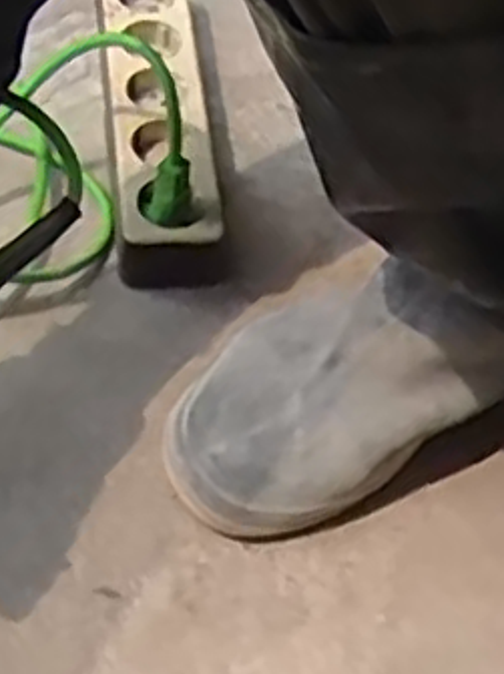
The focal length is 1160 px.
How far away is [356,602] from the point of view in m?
0.56

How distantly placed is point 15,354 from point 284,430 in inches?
6.16

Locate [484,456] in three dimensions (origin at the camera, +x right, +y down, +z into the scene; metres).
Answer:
(0.120, 0.061, 0.620)

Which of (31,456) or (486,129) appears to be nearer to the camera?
(486,129)

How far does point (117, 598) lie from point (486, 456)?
0.675 ft

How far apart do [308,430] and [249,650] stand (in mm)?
102

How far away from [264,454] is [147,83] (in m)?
0.27

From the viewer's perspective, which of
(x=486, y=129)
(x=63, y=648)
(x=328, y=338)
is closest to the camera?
(x=486, y=129)

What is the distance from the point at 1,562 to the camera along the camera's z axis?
1.808 feet

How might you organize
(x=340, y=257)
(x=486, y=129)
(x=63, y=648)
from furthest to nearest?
(x=340, y=257) → (x=63, y=648) → (x=486, y=129)

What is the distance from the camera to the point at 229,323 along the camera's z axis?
0.65m

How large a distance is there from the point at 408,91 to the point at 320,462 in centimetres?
23.5

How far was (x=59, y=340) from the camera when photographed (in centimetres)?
62.9

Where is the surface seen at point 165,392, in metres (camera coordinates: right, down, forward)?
(-0.045, 0.029, 0.614)

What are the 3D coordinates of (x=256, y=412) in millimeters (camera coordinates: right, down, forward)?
(2, 36, 566)

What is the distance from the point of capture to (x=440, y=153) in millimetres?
402

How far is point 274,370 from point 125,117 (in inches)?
7.58

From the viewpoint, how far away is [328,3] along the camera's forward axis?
0.33 m

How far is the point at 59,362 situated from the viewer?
622mm

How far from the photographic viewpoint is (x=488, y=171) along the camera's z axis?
0.42m

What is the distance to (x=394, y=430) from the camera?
557 millimetres

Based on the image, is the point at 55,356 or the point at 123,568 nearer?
the point at 123,568
